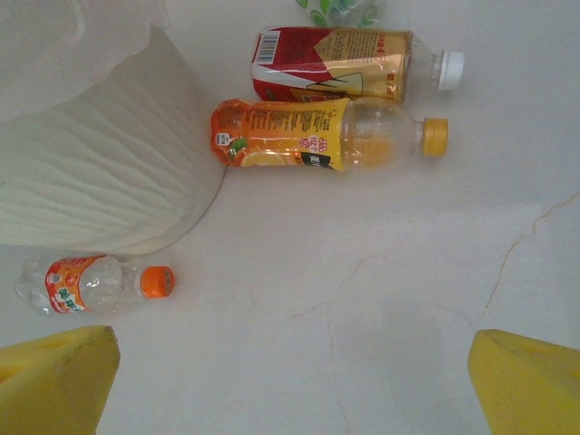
### If the thin liner at <82, 36> were pushed sideways until it fit snugly against the red-gold bottle at <335, 65>, which way would it travel in the photo, left or right?
right

### To slide the red-gold bottle at <335, 65> away from the thin liner at <82, 36>, which way should I push it, right or left, from the camera's view?
right

